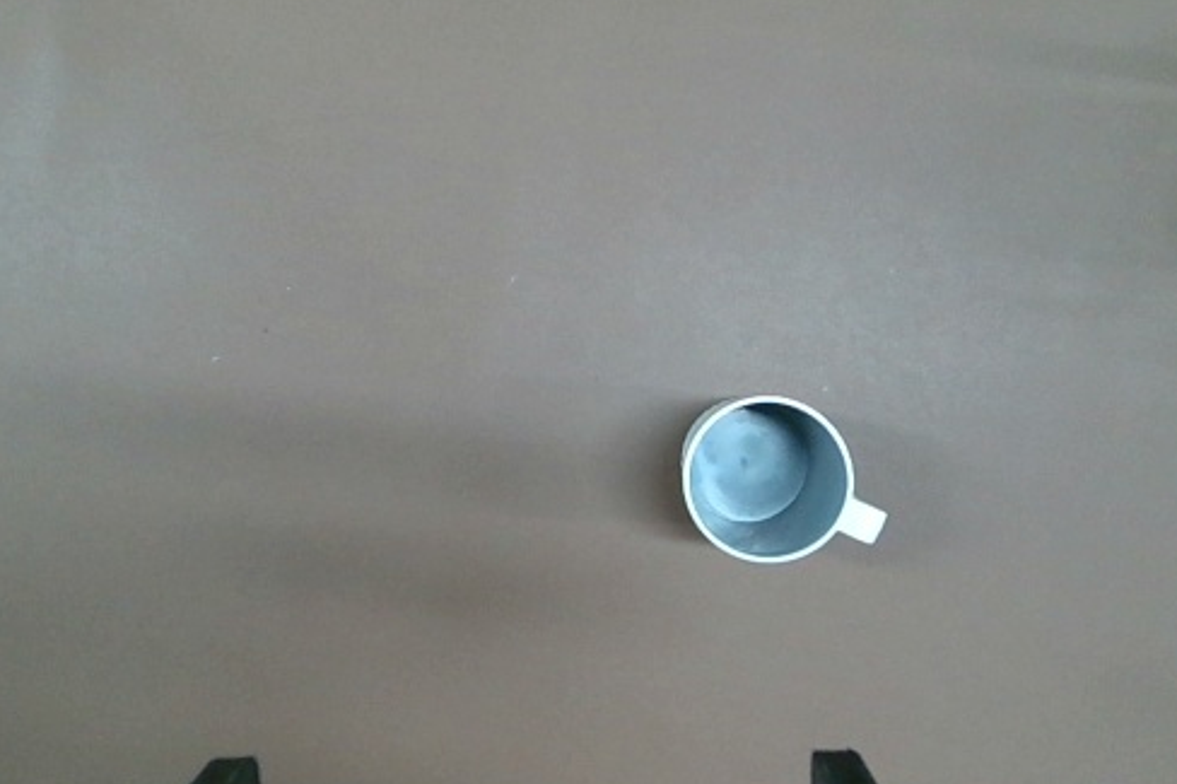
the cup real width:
0.095 metres.
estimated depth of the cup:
0.539 metres.
